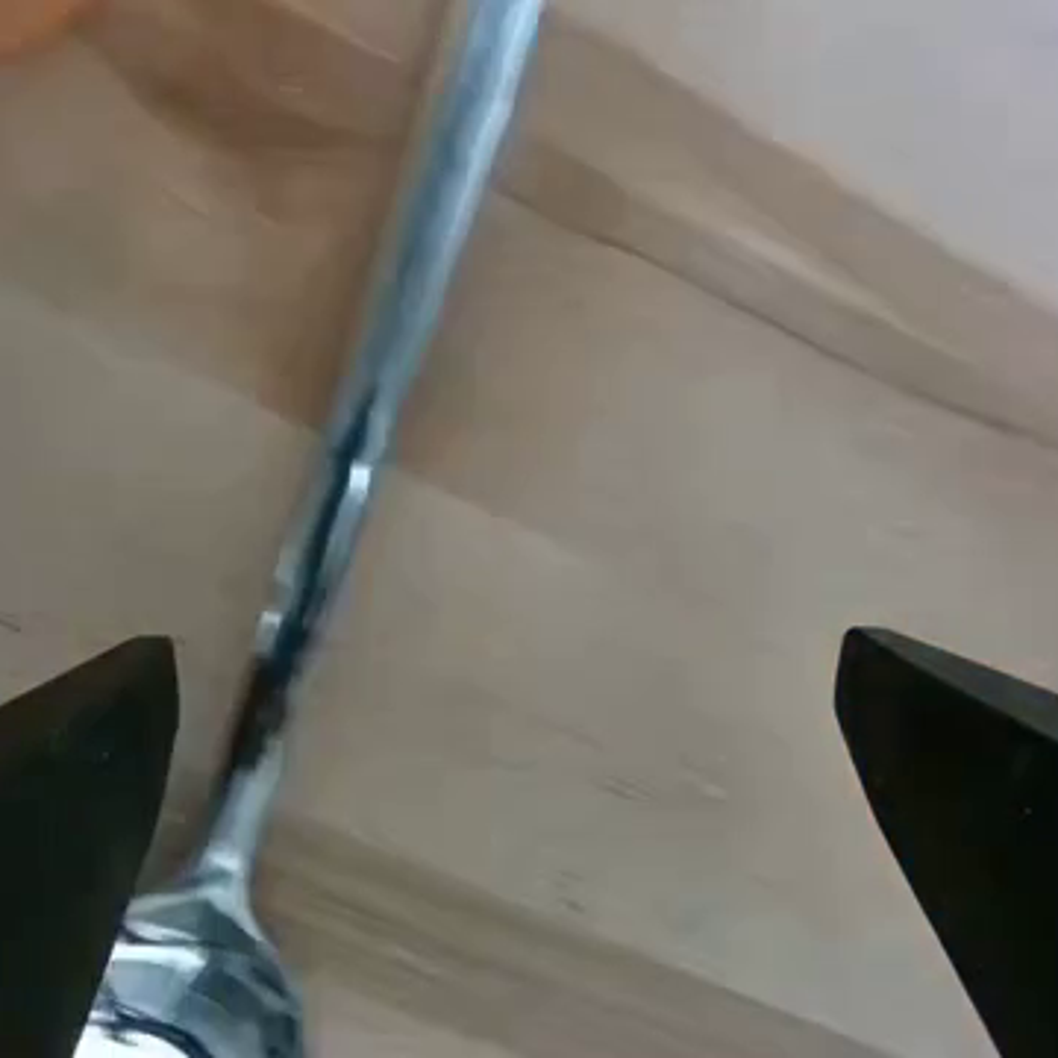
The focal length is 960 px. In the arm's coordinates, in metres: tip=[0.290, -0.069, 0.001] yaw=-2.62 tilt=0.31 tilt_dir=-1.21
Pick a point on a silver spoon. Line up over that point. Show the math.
Silver spoon: at (357, 442)
Spot straight below the gripper: (517, 660)
Offset right in the image ≈ -0.021 m
Offset up in the image ≈ 0.028 m
Image right, in the arm's axes = (cos(yaw), sin(yaw)) = (cos(-2.62), sin(-2.62)) = (-0.867, -0.498)
Image up, in the arm's axes = (-sin(yaw), cos(yaw)) = (0.498, -0.867)
Move = offset right × image right + offset up × image up = -0.021 × (-0.867, -0.498) + 0.028 × (0.498, -0.867) = (0.032, -0.014) m
Goal = tip + move = (0.290, -0.069) + (0.032, -0.014) = (0.322, -0.083) m
Length of the move = √(0.032² + (-0.014)²) = 0.035 m
Lined up to begin with (within 0.02 m)? 0.035 ≥ 0.02, so no
